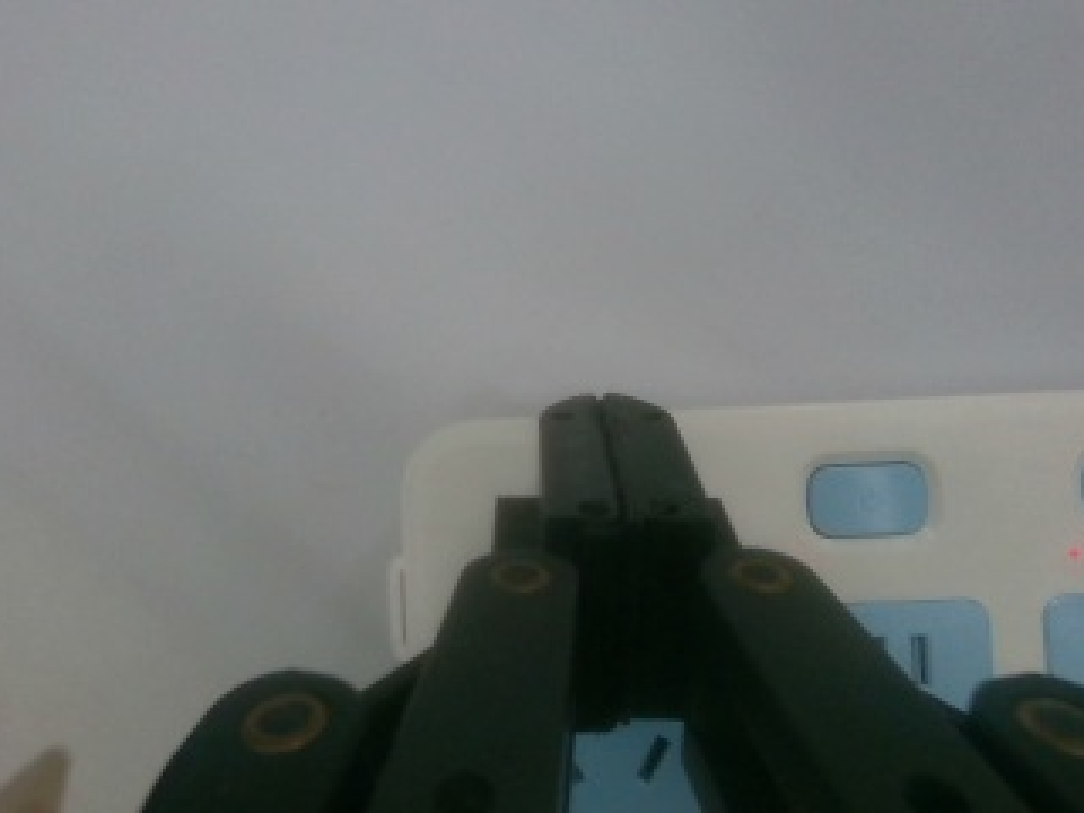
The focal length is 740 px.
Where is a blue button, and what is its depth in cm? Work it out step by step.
Pixel: (865, 496)
Opposite edges: (807, 499), (926, 499)
Span in pixels = 926 - 807 = 119 px
Physical span ≈ 1.8 cm
Distance from the camera = focal length * physical span / span in pixels = 740 * 1.8 / 119 = 11.2 cm
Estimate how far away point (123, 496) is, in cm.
15.6
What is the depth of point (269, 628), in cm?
15.3
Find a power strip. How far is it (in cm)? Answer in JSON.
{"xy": [997, 503], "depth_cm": 11.4}
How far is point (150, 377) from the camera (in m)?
0.16
